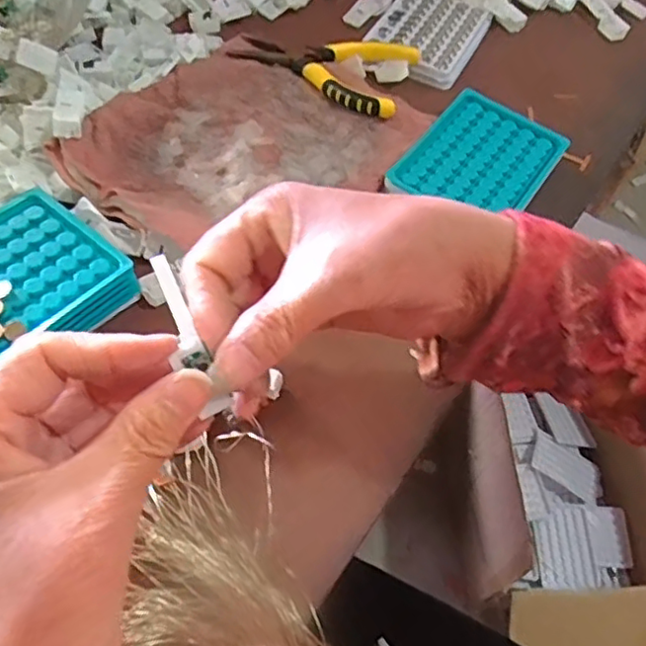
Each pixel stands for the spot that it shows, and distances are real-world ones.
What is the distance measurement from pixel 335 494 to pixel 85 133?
0.988 ft

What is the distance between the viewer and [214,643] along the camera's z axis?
27.5cm

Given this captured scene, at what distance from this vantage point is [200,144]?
1.557 feet

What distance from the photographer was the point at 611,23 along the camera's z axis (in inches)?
23.97

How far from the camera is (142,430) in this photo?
0.631 ft

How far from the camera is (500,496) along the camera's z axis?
829 millimetres

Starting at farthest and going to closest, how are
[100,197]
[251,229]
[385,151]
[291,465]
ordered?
[385,151] > [100,197] > [291,465] > [251,229]

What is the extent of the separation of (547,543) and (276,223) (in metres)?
0.957

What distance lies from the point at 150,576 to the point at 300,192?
17.8cm

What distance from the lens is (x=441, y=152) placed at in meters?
0.476

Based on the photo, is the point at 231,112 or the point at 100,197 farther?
the point at 231,112

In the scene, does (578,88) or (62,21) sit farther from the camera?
(578,88)

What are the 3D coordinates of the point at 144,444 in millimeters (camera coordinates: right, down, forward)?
(-54, 37, 191)

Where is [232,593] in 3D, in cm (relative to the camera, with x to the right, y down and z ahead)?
(-4.1, 12.3, 28.5)

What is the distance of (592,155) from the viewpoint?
517mm

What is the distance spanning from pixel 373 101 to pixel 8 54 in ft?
0.866

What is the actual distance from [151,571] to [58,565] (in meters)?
0.117

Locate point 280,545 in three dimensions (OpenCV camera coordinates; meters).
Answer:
(-0.022, 0.115, 0.325)

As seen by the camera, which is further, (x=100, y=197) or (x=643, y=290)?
(x=100, y=197)

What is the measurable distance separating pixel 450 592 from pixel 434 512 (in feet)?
0.422

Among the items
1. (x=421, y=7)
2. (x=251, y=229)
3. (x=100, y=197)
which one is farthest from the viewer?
(x=421, y=7)

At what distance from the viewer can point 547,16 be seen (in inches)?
24.70

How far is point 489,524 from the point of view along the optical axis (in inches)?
34.77
